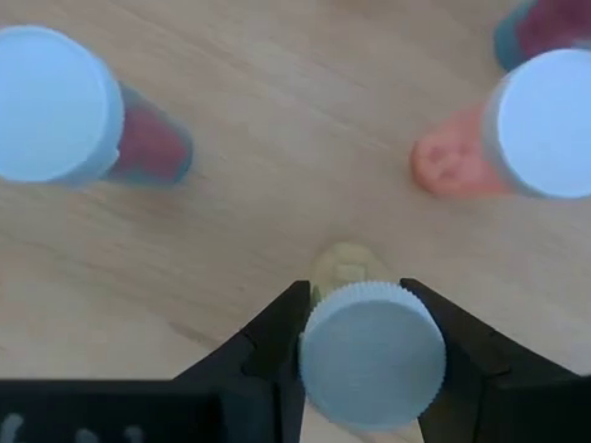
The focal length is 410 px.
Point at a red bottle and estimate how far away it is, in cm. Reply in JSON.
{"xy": [32, 103], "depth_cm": 7.1}
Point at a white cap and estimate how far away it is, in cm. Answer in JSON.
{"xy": [371, 355], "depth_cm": 7.2}
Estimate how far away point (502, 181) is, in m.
0.080
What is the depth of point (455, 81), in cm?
13.2
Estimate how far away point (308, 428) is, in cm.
18.5
